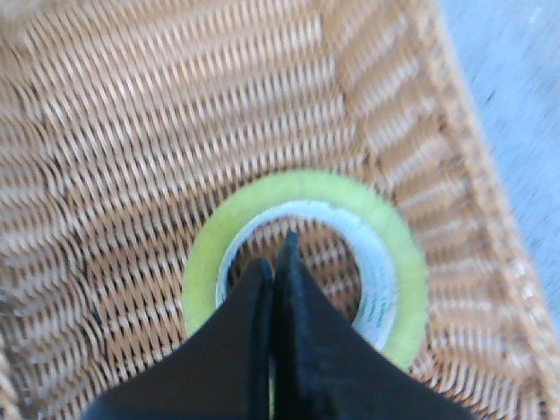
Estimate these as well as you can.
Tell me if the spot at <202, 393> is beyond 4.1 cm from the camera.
Yes.
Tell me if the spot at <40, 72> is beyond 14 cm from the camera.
Yes.
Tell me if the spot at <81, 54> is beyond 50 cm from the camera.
No.
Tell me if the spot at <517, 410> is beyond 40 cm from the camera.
No.
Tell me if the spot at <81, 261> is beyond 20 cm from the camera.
Yes.
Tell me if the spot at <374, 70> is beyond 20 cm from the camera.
Yes.
